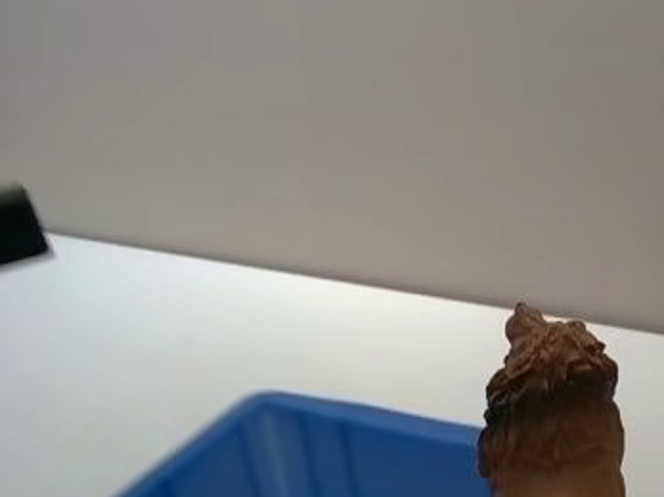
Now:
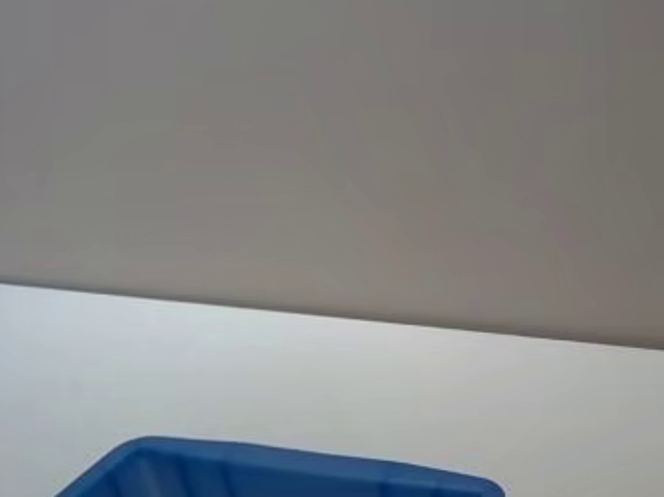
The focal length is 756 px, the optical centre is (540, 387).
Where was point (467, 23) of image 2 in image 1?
[585, 13]
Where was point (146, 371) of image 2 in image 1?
[254, 334]
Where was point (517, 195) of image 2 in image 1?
[620, 184]
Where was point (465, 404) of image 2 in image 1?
hidden
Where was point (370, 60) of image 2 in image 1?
[486, 45]
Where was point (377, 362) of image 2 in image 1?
[472, 339]
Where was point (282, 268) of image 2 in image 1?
[384, 244]
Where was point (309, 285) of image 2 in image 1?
[408, 262]
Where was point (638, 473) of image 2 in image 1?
out of view
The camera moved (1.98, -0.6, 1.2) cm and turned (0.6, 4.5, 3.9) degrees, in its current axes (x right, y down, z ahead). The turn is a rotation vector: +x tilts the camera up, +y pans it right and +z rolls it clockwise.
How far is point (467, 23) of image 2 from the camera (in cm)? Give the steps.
In image 1: (585, 13)
Lens distortion: small
With the camera's turn undone = (585, 13) rotated by (-0.6, -4.5, -3.9) degrees = (500, 23)
Disparity in x = 500 − 467 = 33 px
Pixels from centre = 500 − 540 = -40 px
Depth = (focal length × move right − pixels from centre × move ahead) / disparity = (756 × 1.98 − (-40) × 1.2) / 33 = (1496.88 − (-48)) / 33 = 1544.88 / 33 = 46.8 cm
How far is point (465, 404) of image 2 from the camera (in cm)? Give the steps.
In image 1: hidden, so can't triangulate
Depth by eye ≈ 48.2 cm
